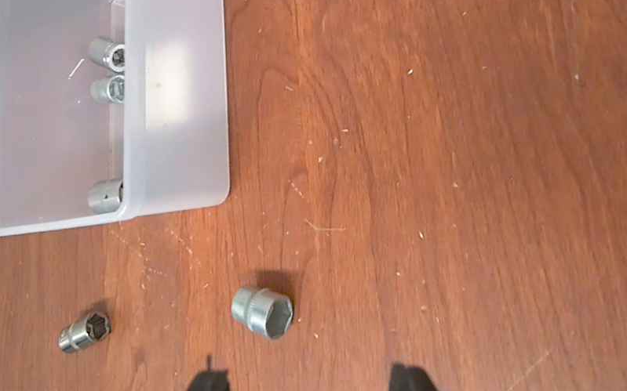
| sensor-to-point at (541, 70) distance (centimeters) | 19 |
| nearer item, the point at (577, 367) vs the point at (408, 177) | point at (577, 367) |
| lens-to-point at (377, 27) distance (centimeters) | 23 |
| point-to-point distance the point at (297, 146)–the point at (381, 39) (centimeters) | 6 |
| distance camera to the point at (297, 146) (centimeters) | 25 |
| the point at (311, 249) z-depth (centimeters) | 25 |
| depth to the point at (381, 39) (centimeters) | 23 |
